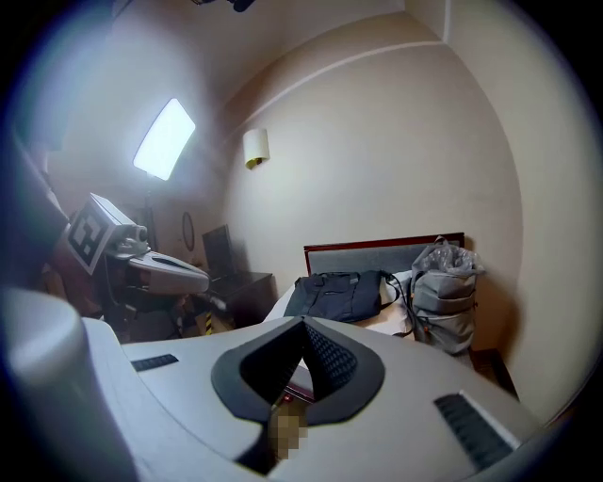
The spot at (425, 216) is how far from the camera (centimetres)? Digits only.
55.5

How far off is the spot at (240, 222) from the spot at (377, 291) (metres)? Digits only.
1.287

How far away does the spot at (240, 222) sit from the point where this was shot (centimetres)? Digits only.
132.6

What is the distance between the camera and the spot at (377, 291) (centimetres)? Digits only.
46.8

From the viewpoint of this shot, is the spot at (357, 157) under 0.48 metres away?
Nope.

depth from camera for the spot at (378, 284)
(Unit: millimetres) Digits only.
517

